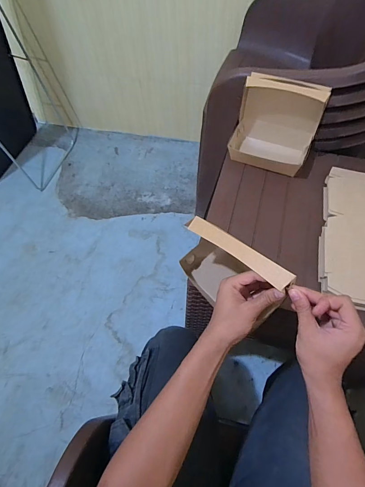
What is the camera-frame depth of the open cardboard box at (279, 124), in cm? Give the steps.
Edges: (290, 79), (264, 169)
Actual size across the view ~ 22.3 cm
Size in pixels = sqrt((290 - 264)**2 + (169 - 79)**2) = 94 px
Focal length ~ 290 px
Depth = focal length * actual size / size in pixels = 290 * 22.3 / 94 = 68.8 cm
